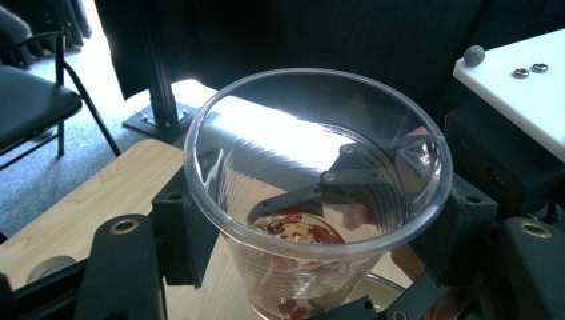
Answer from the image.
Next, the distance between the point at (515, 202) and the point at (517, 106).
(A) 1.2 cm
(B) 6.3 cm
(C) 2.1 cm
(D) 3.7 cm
D
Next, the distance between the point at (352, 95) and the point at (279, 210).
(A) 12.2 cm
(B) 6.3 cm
B
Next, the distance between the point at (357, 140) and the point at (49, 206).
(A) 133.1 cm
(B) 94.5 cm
A
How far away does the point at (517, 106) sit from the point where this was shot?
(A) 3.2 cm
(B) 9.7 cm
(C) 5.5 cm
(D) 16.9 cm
B
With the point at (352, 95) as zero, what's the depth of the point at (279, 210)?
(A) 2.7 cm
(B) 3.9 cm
A
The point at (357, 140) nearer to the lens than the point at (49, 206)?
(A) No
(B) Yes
B
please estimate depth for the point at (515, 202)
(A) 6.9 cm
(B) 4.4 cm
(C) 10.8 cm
C
